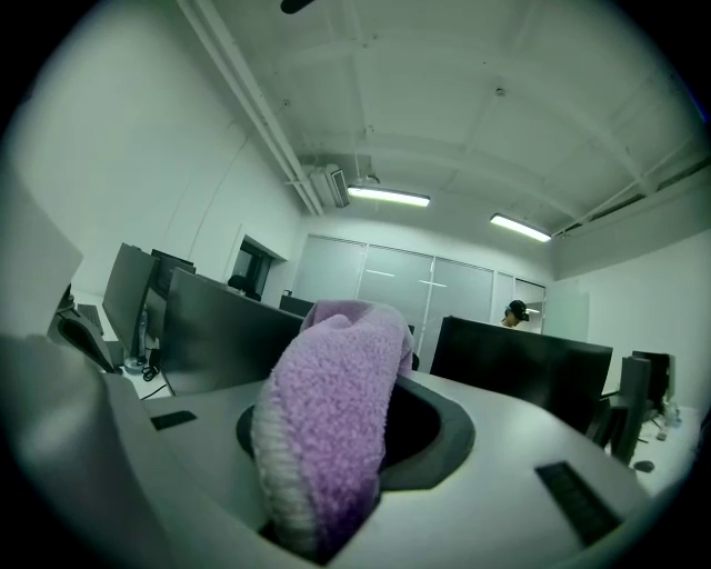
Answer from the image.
What depth would a depth sensor at the camera report for the spot at pixel column 256, row 306 in m?
0.18 metres
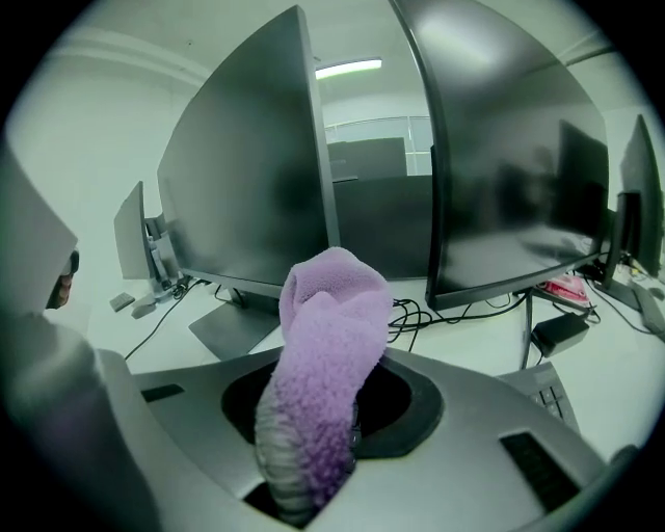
What depth would a depth sensor at the camera report for the monitor at pixel column 249, row 197 in m?
0.14 metres
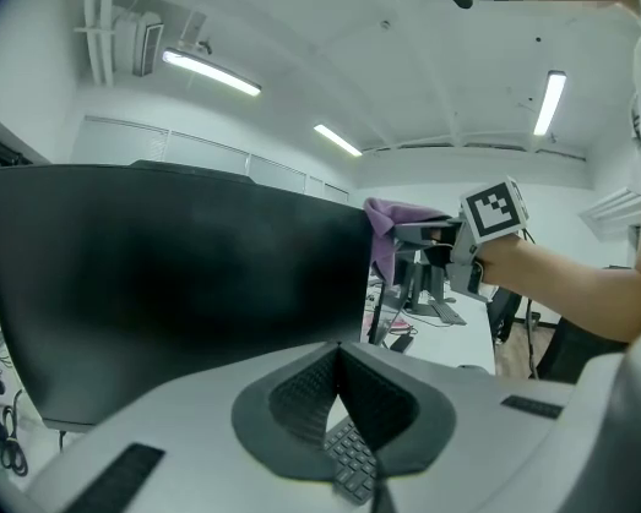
What depth would a depth sensor at the camera report for the spot at pixel column 389, row 124 in m?
3.10 metres
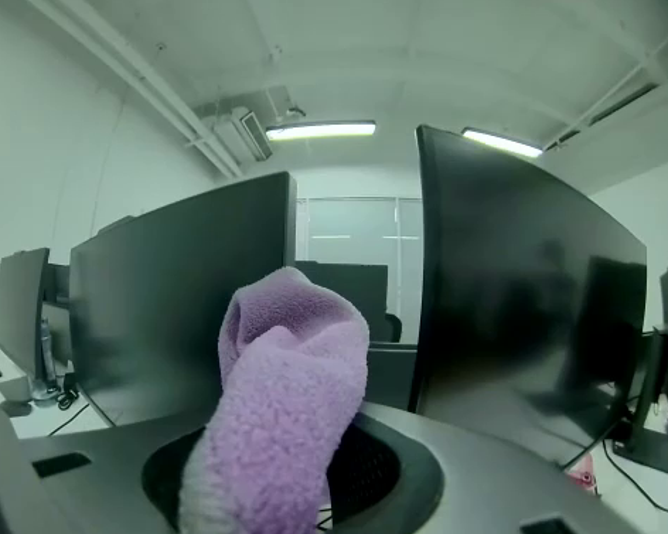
What depth would a depth sensor at the camera report for the spot at pixel column 251, row 173 in m?
3.01 metres
